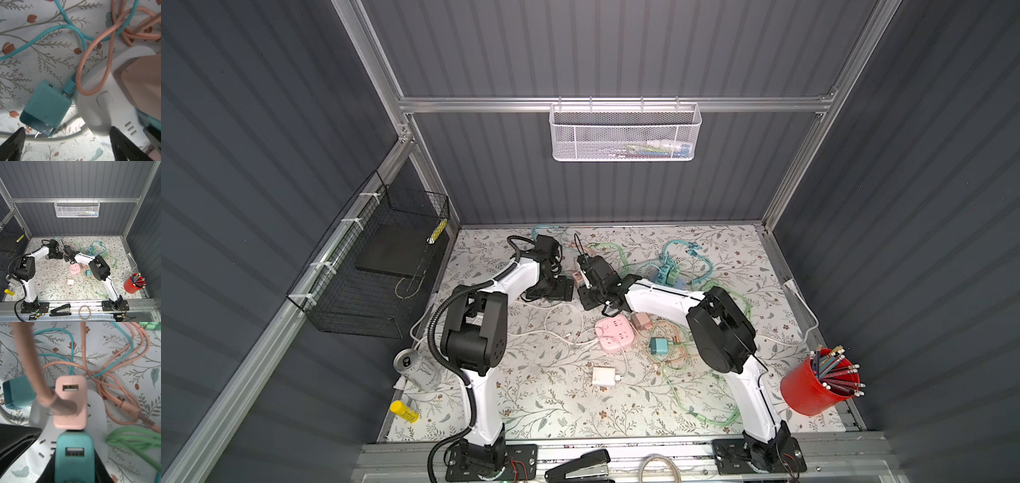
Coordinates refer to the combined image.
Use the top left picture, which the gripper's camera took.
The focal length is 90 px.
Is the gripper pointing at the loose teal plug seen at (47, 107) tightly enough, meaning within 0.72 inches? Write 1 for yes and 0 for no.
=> 0
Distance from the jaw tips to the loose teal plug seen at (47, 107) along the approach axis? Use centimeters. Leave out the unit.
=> 1.0
